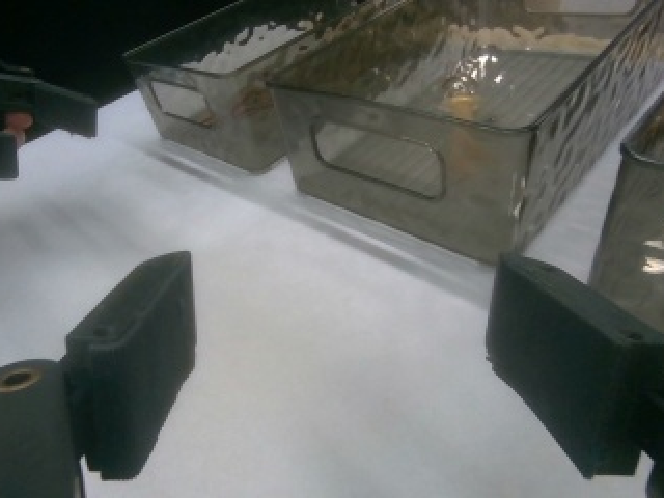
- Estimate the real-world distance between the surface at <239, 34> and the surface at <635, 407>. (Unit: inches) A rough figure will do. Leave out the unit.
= 18
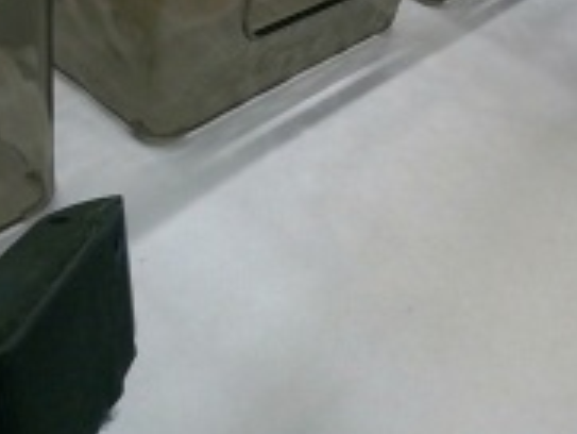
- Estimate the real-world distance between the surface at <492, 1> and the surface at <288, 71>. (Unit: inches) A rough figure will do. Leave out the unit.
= 6
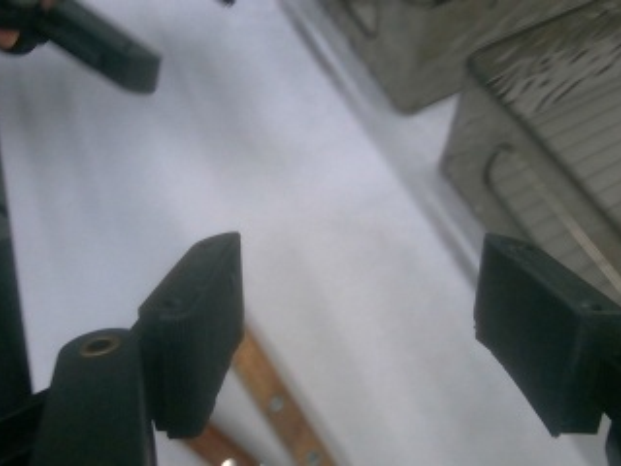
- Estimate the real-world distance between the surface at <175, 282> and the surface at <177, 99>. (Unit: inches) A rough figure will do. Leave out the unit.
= 9
